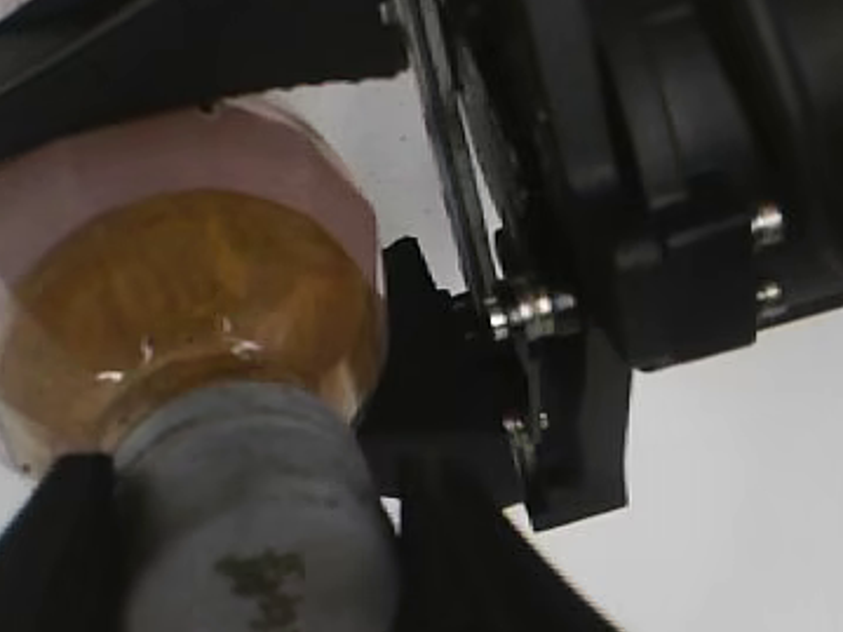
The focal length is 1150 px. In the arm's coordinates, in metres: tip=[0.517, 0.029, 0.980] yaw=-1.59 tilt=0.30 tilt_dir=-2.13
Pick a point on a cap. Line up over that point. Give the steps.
Cap: at (257, 586)
Spot straight below the gripper: (262, 548)
Gap right in the image ≈ -0.003 m
Gap up in the image ≈ 0.006 m (measured parallel to the ground, though from here the point appears below the landing spot)
Image right, in the arm's axes = (cos(yaw), sin(yaw)) = (cos(-1.59), sin(-1.59)) = (-0.019, -1.000)
Image up, in the arm's axes = (-sin(yaw), cos(yaw)) = (1.000, -0.019)
Move = gap right × image right + gap up × image up = -0.003 × (-0.019, -1.000) + 0.006 × (1.000, -0.019) = (0.006, 0.003) m
Target = tip + move = (0.517, 0.029) + (0.006, 0.003) = (0.523, 0.032) m
Length of the move = √(0.006² + 0.003²) = 0.007 m
Lined up before the move (within 0.02 m)? 0.007 < 0.02, so yes
